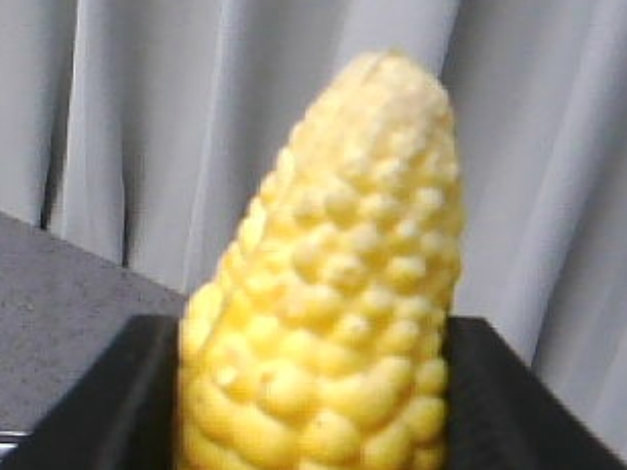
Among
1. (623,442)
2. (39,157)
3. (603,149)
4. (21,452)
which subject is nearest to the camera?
(21,452)

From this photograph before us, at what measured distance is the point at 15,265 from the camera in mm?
906

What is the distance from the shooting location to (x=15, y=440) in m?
0.59

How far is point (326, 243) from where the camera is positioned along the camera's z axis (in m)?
0.10

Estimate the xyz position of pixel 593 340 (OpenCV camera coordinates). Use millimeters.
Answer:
(209, 79, 771)

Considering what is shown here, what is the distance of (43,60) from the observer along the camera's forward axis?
0.86m

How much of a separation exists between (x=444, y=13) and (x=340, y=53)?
100 mm

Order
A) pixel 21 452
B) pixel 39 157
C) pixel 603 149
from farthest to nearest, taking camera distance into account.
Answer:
pixel 39 157, pixel 603 149, pixel 21 452

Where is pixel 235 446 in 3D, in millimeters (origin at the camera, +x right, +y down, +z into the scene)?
(-8, 21, 104)

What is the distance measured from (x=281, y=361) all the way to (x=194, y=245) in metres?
0.77

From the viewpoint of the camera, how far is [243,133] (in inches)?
31.43

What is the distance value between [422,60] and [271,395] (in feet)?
1.95

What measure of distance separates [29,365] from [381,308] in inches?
29.49

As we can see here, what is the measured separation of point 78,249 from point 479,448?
870mm

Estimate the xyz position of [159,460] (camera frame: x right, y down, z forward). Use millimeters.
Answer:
(-16, 24, 110)

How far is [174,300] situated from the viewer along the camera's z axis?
0.90 meters

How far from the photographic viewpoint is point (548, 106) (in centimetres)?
68.8

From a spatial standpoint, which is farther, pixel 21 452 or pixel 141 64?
pixel 141 64

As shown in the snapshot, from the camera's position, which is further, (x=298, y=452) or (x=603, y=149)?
(x=603, y=149)

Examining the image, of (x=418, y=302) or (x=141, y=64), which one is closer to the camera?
(x=418, y=302)

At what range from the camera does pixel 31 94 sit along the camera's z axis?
0.88 m

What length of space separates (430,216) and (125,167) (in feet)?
2.63

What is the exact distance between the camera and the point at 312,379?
10.3cm
